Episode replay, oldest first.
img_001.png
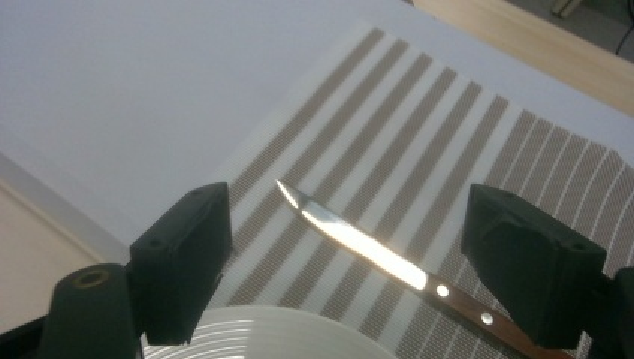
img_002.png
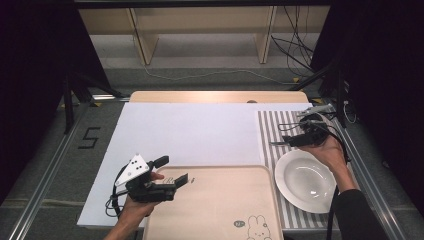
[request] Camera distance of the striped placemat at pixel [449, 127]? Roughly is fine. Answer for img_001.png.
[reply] 0.24 m
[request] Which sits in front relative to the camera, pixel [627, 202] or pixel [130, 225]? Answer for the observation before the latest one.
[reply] Pixel [130, 225]
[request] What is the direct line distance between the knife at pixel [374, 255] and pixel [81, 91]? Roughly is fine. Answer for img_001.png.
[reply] 0.24 m
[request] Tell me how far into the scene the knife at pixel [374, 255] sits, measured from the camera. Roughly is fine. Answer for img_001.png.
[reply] 0.20 m
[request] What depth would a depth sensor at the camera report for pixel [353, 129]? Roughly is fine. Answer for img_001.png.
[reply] 0.24 m
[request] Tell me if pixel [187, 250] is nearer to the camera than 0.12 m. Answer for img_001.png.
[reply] Yes
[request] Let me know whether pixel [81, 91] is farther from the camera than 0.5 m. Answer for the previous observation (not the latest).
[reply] No
